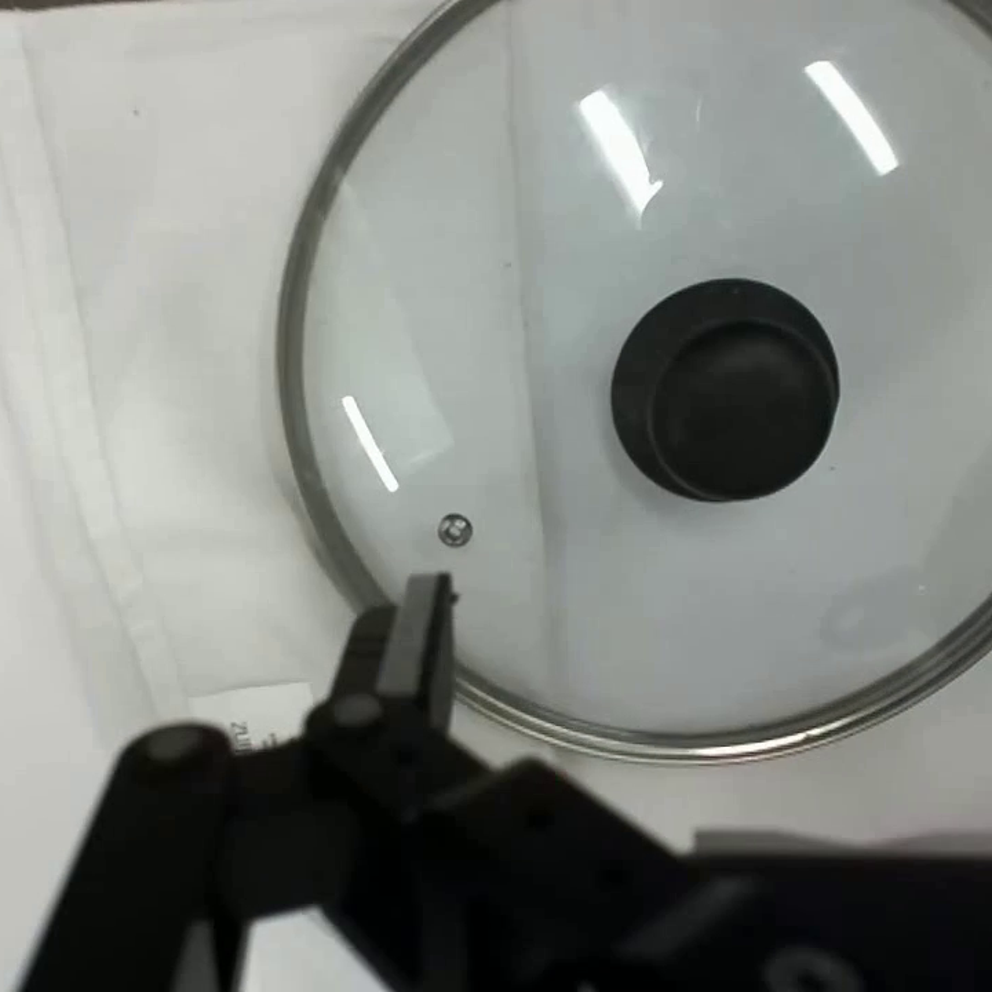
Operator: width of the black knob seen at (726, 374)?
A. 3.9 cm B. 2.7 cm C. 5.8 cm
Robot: C
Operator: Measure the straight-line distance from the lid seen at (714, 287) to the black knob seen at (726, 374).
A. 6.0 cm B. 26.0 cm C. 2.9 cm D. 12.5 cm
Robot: C
